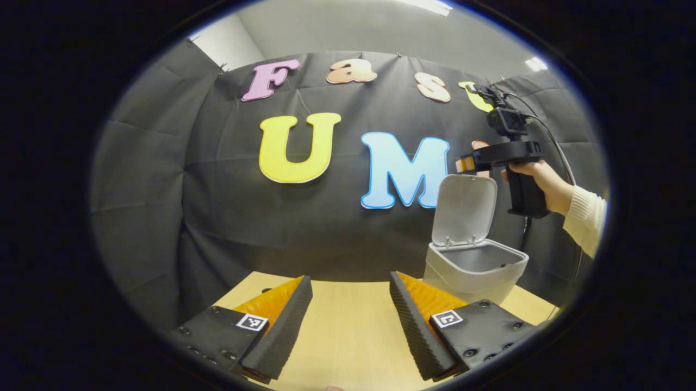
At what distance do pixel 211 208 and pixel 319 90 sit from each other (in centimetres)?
84.0

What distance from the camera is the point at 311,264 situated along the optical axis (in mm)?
669

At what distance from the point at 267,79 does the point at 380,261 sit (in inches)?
48.30

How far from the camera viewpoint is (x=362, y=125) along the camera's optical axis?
27.33 inches

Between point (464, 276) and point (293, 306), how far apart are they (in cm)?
30.5

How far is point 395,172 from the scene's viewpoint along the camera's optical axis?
2.199 feet

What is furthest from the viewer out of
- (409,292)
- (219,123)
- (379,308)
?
(219,123)

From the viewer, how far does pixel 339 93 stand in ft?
2.294

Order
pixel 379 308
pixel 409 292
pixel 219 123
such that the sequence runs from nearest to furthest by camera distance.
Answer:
pixel 409 292
pixel 379 308
pixel 219 123

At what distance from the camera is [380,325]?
1.281ft

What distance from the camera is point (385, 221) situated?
2.205 ft

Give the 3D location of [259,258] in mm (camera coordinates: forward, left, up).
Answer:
(664, 397, -299)

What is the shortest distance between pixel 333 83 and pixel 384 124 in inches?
14.96

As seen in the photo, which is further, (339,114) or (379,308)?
(339,114)

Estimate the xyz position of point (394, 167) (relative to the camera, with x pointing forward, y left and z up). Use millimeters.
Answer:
(671, -187, 148)

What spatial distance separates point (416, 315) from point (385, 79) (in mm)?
1064

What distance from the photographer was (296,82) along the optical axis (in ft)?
2.269

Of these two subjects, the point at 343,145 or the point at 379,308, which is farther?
the point at 343,145

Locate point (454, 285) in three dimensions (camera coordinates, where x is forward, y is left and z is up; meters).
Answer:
(0.261, -0.213, -0.195)

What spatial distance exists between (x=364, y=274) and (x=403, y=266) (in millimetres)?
172

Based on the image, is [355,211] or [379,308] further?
[355,211]

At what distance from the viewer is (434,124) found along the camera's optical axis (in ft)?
2.350

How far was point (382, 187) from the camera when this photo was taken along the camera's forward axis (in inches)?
26.28
